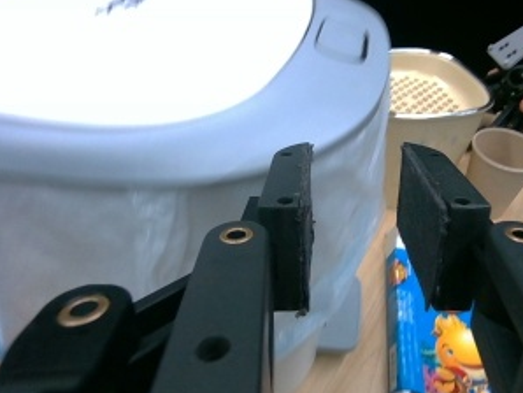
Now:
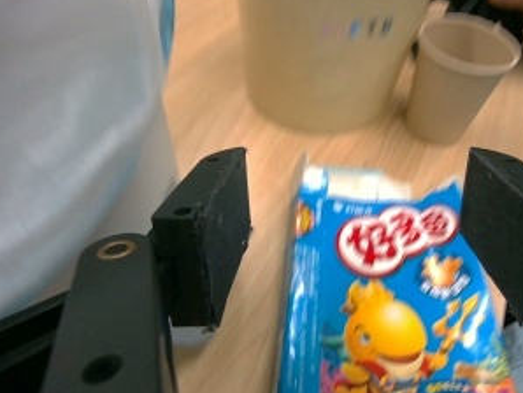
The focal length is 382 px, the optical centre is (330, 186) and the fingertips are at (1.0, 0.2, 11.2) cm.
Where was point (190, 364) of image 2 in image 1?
[332, 367]
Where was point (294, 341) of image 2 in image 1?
[403, 351]
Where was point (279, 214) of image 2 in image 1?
[377, 270]
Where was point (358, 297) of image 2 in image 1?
[442, 325]
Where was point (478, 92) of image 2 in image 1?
[516, 183]
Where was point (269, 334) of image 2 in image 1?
[382, 348]
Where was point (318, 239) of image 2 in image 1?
[411, 285]
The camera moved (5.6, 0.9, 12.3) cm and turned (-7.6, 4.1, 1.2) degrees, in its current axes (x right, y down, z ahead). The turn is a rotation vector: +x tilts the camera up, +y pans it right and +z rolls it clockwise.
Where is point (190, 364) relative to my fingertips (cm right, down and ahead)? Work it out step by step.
Match in image 1: (332, 367)
Lens distortion: small
With the camera's turn undone = (332, 367) rotated by (7.6, -4.1, -1.2) degrees = (308, 309)
Parallax in x = 308 − 190 = 118 px
Pixels from centre = 308 − 330 = -22 px
Depth = (focal length × move right − pixels from centre × move ahead) / parallax = (382 × 5.6 − (-22) × 12.3) / 118 = (2139.2 − (-270.6)) / 118 = 2409.8 / 118 = 20.4 cm
Right of the camera = (x − centre x) × depth / focal length = (190 − 330) × 20.4 / 382 = -7.5 cm
Down from the camera = (y − centre y) × depth / focal length = (364 − 186) × 20.4 / 382 = 9.5 cm
From the fingertips = (right, down, depth) − fingertips = (-7.5, 9.5, 20.4) − (1.0, 0.2, 11.2) = (-8.5, 9.3, 9.2) cm
Between the fingers? no
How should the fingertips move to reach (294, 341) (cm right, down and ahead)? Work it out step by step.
Match in image 1: (403, 351)
Lens distortion: small
With the camera's turn undone = (403, 351) rotated by (7.6, -4.1, -1.2) degrees = (375, 291)
Parallax in x = 375 − 294 = 81 px
Pixels from centre = 375 − 330 = 45 px
Depth = (focal length × move right − pixels from centre × move ahead) / parallax = (382 × 5.6 − 45 × 12.3) / 81 = (2139.2 − 553.5) / 81 = 1585.7 / 81 = 19.6 cm
Right of the camera = (x − centre x) × depth / focal length = (294 − 330) × 19.6 / 382 = -1.8 cm
Down from the camera = (y − centre y) × depth / focal length = (341 − 186) × 19.6 / 382 = 8.0 cm
From the fingertips = (right, down, depth) − fingertips = (-1.8, 8.0, 19.6) − (1.0, 0.2, 11.2) = (-2.8, 7.8, 8.4) cm
Between the fingers? no
